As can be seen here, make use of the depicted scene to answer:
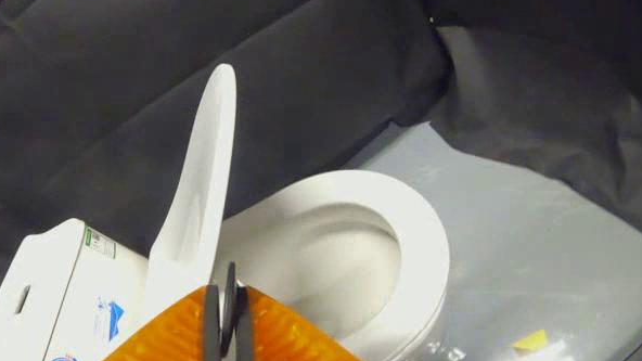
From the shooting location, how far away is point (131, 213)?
101.5 centimetres

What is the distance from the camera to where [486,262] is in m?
0.857

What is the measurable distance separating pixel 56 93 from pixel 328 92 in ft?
2.508

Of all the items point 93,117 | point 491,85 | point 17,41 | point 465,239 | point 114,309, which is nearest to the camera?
point 114,309

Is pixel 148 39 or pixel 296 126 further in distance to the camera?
pixel 296 126

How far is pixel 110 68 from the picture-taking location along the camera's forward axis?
2.264ft

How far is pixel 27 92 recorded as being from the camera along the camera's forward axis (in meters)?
0.620

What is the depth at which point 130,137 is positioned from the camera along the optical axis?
0.841 meters

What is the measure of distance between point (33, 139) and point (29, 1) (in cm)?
44.4

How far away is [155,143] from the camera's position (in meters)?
0.887

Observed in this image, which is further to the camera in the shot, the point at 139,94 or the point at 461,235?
the point at 461,235

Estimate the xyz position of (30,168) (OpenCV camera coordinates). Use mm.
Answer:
(-829, -10, 760)

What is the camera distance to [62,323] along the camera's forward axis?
0.354 meters

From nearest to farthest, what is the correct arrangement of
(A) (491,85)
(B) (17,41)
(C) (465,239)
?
(B) (17,41), (C) (465,239), (A) (491,85)

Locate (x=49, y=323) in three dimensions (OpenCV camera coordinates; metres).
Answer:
(-0.347, 0.253, 0.336)

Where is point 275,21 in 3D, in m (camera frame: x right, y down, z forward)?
(-0.095, -0.457, 0.791)

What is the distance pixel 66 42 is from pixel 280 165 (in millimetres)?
764

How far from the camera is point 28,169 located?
0.758 m

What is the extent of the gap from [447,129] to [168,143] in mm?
1008

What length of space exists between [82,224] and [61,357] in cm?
31.7

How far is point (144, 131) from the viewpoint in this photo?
0.849 metres

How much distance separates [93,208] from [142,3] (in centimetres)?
74.8

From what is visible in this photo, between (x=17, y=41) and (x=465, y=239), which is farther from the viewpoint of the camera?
(x=465, y=239)
